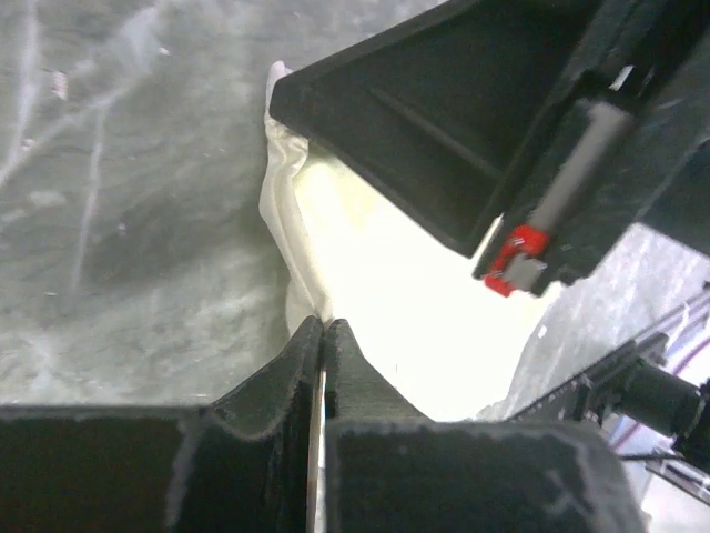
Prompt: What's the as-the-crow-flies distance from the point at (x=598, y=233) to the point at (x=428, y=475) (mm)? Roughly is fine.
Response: 84 millimetres.

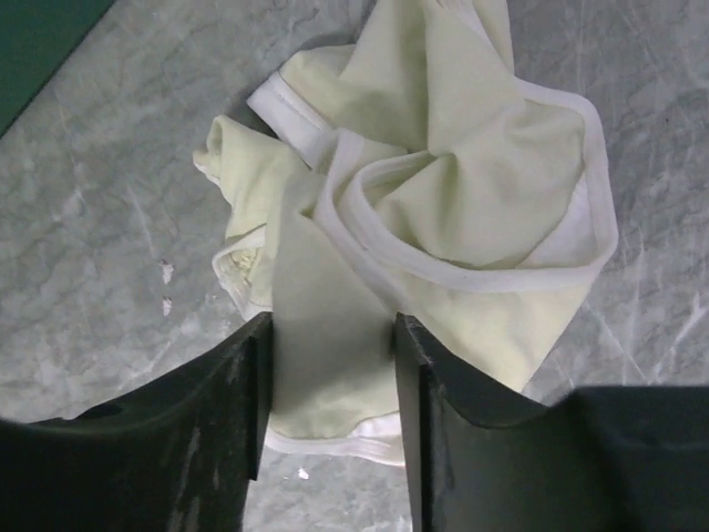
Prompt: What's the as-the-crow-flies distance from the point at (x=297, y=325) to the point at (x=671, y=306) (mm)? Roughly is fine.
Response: 142 millimetres.

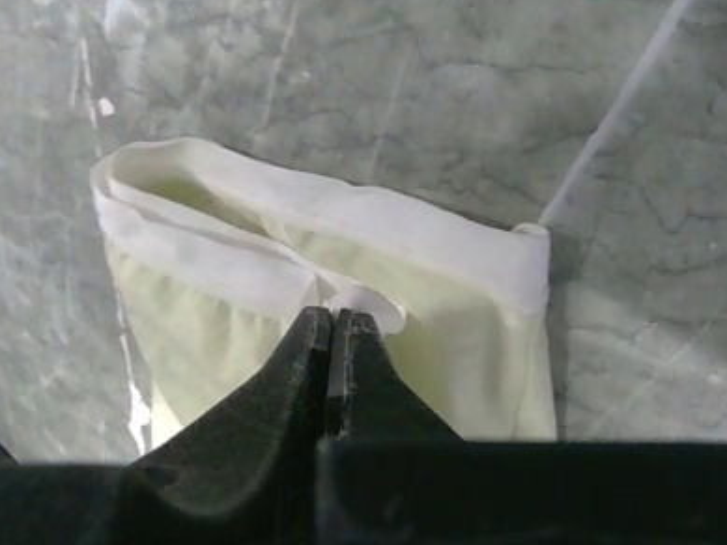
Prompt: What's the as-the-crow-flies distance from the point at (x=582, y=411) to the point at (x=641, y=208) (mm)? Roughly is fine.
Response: 48 millimetres.

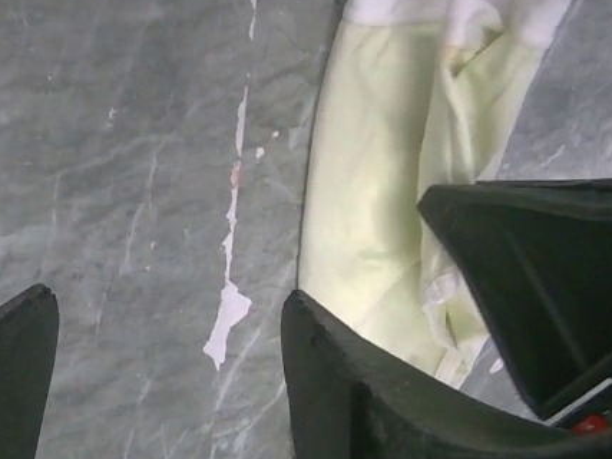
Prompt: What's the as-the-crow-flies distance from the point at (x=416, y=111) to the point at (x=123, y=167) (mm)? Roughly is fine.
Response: 117 millimetres.

